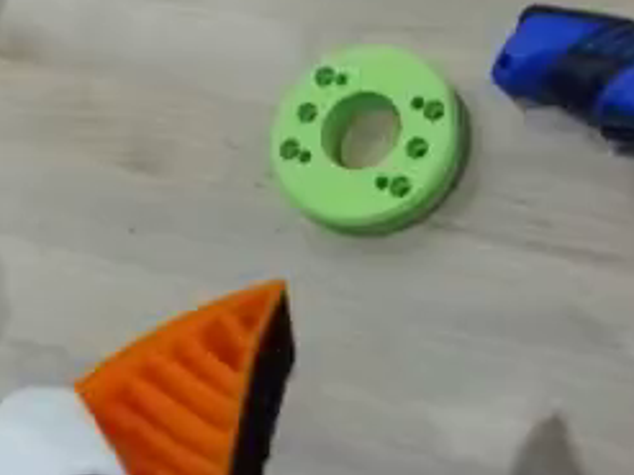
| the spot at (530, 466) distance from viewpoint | 37 cm |
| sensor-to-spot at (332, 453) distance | 41 cm |
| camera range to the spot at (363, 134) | 45 cm |
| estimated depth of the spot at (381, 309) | 42 cm |
